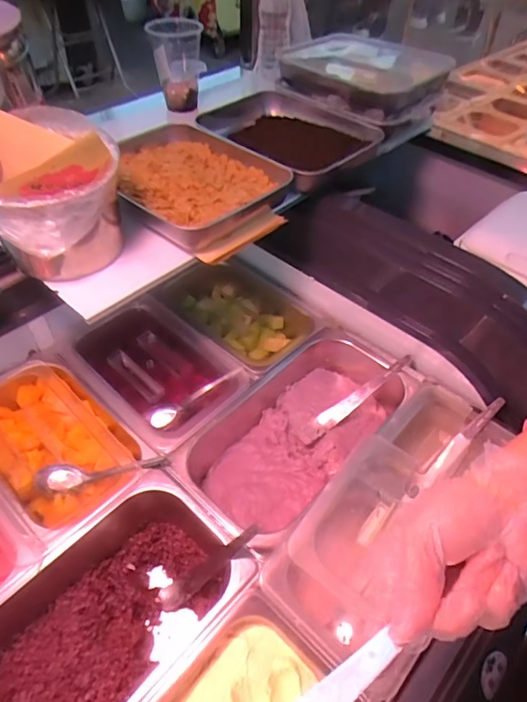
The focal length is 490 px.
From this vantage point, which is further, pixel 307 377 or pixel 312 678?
pixel 307 377

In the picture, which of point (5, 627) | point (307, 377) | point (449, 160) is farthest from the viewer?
point (449, 160)

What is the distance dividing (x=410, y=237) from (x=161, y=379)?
0.399 metres

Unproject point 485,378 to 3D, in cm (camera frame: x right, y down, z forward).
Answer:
(29.3, 3.6, 64.3)

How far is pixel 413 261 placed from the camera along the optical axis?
2.142 ft

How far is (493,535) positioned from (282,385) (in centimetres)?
44.7

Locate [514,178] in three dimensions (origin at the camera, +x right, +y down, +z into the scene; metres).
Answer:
(0.426, -0.293, 0.826)

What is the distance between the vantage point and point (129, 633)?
0.531 metres

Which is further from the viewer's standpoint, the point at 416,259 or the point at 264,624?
the point at 416,259

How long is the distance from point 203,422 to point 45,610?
0.268m

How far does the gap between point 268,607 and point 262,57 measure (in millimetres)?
886

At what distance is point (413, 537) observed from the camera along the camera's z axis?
30.5 cm

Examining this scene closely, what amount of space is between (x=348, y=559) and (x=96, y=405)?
1.239 feet

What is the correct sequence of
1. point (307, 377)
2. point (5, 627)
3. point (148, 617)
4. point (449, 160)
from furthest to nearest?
point (449, 160) → point (307, 377) → point (148, 617) → point (5, 627)

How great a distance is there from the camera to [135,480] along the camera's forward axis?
561mm

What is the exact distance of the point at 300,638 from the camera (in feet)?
1.533

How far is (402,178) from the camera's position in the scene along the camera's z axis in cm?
89.0

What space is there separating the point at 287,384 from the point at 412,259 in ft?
0.819

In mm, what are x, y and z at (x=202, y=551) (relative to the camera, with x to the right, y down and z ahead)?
(-75, 244, 593)

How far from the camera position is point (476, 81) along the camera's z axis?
63.68 inches

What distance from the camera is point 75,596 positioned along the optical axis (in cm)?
54.0

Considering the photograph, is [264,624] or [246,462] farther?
[246,462]

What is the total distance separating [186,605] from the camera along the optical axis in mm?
565
